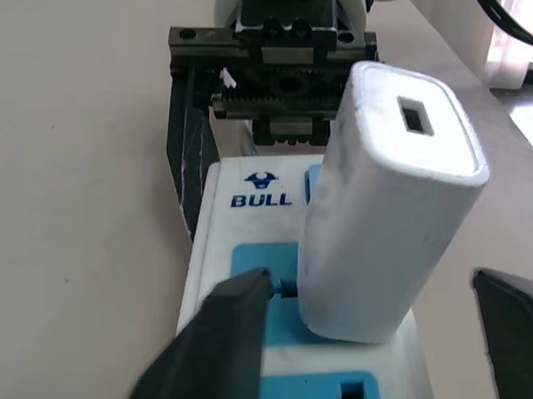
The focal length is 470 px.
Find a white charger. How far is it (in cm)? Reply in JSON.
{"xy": [403, 176], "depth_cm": 7.5}
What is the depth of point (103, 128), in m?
0.236
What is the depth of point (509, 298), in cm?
9.0
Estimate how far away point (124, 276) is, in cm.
17.0
